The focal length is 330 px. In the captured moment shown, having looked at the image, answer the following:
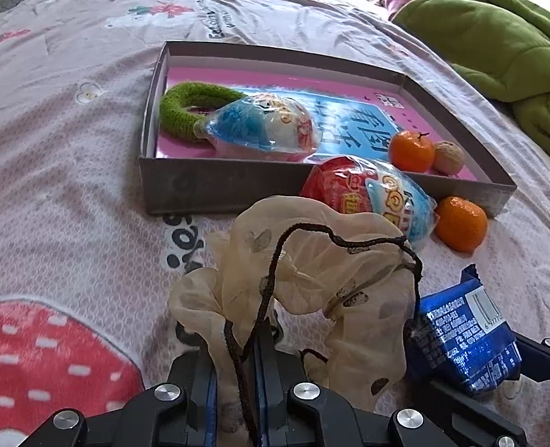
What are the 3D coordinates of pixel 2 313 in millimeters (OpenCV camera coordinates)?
(-117, 38, 104)

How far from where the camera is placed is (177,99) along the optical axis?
0.223 meters

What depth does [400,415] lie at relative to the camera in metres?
0.066

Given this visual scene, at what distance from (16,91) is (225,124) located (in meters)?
0.239

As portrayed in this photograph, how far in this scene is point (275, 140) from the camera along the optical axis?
17.9cm

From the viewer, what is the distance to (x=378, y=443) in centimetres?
6.2

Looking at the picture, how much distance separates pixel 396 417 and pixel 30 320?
0.140m

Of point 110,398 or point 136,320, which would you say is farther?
point 136,320

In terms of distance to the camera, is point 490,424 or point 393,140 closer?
point 490,424

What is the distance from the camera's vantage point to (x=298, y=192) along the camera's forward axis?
189 mm

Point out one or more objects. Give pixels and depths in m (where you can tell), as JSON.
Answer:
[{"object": "cream sheer scrunchie", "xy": [299, 271], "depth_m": 0.106}, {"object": "green blanket", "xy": [540, 78]}, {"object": "tangerine", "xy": [410, 150], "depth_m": 0.236}, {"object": "green scrunchie", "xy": [187, 103]}, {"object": "shallow grey box", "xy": [223, 191], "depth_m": 0.177}, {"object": "walnut", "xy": [448, 158], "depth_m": 0.249}]

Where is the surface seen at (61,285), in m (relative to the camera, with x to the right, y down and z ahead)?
(-0.096, 0.027, 0.126)

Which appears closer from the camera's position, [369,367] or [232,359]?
[232,359]

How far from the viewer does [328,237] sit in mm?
108

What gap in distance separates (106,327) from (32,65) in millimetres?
346

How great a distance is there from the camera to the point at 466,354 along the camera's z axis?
11.2cm

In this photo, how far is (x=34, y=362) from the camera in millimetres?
96

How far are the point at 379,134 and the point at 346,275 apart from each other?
224 mm
